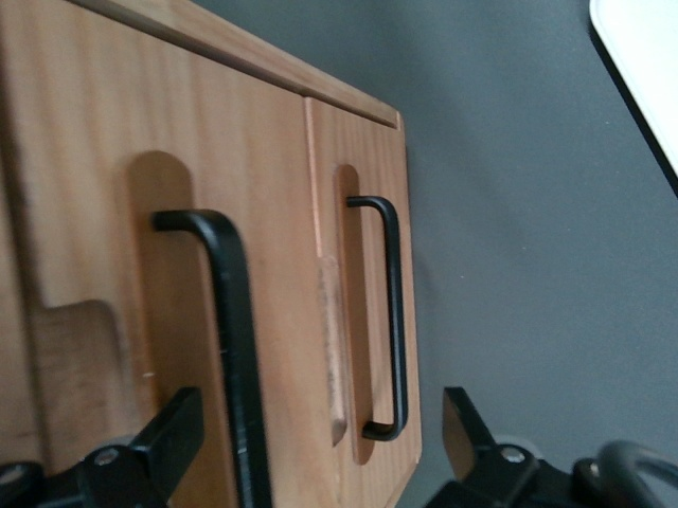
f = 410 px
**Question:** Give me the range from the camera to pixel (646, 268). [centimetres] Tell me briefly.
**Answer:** The camera sees pixel (646, 268) at a depth of 30.1 centimetres.

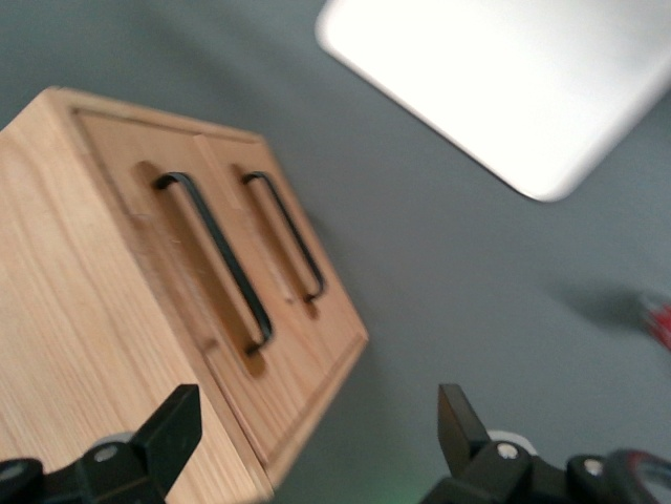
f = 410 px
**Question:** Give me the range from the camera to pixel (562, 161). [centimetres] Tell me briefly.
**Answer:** The camera sees pixel (562, 161) at a depth of 48.0 centimetres.

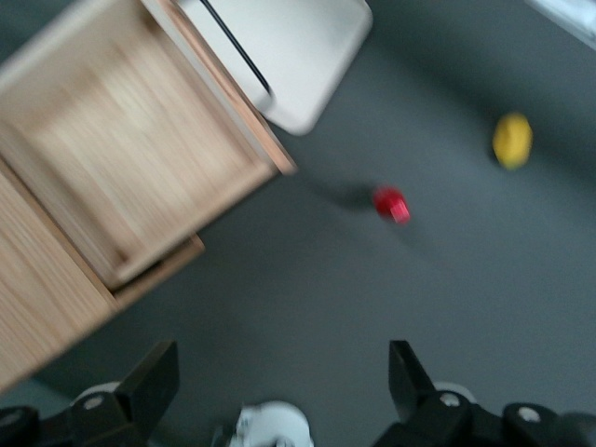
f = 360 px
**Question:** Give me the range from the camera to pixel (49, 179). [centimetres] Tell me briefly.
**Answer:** The camera sees pixel (49, 179) at a depth of 41.1 centimetres.

